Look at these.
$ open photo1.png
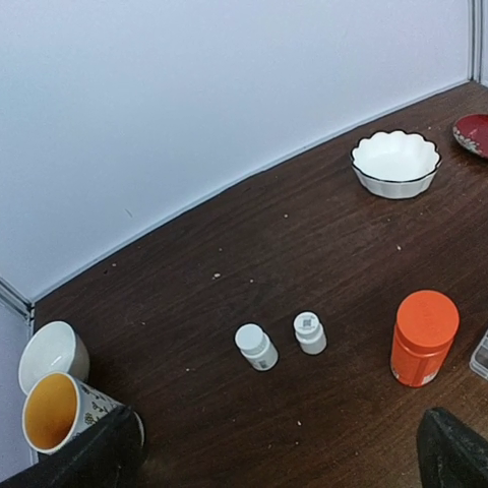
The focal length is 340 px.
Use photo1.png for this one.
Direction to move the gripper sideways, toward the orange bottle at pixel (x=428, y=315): right.
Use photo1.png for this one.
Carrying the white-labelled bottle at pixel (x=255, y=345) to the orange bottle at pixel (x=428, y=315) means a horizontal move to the right in the frame.
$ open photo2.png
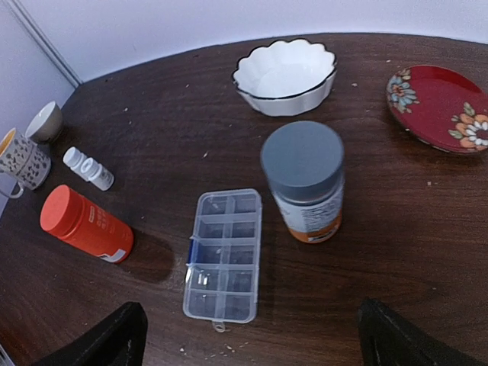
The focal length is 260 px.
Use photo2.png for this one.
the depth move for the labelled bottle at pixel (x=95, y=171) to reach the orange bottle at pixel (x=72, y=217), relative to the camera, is closer
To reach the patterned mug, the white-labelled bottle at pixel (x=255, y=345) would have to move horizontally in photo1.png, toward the left.
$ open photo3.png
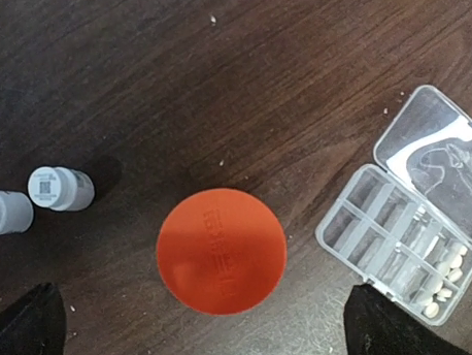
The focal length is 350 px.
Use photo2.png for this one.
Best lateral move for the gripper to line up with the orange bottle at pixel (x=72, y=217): left.
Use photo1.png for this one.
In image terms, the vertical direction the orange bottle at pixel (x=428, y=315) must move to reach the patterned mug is down.
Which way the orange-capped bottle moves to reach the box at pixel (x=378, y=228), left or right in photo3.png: right.
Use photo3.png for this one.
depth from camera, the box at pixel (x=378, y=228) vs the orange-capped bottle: farther
